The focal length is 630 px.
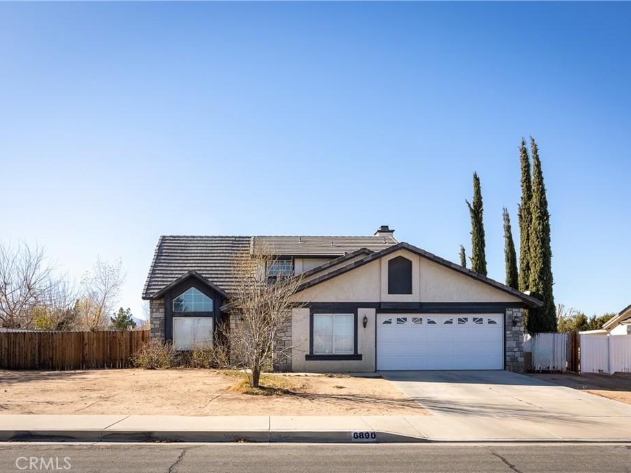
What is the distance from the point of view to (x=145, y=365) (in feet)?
84.9

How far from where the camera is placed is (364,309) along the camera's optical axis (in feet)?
78.1

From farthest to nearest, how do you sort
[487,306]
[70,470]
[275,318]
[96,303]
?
[96,303]
[487,306]
[275,318]
[70,470]

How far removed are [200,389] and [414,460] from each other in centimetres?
958

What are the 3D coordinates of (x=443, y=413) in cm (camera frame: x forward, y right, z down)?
(1498, 307, 423)

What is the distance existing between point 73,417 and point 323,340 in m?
11.4

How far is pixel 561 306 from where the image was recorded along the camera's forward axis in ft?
195

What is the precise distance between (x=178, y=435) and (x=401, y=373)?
40.0 feet

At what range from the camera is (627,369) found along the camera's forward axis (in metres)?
24.6

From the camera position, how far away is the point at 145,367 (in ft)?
85.1

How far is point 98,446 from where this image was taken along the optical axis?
11406 mm

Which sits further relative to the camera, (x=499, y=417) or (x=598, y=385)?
(x=598, y=385)

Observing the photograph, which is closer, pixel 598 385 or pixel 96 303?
pixel 598 385

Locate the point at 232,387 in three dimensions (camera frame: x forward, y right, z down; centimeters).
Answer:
(1852, -243, 444)

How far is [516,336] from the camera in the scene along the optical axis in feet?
79.0

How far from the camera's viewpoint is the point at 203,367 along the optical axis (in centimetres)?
2599

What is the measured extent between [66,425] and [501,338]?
1670 centimetres

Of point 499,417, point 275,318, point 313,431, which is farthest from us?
point 275,318

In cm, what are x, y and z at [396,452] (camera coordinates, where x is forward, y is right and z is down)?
(1114, 143, 384)

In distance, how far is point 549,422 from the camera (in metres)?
14.1

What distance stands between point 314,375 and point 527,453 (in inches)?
467

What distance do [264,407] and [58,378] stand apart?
32.8ft

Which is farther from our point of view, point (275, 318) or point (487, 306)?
point (487, 306)
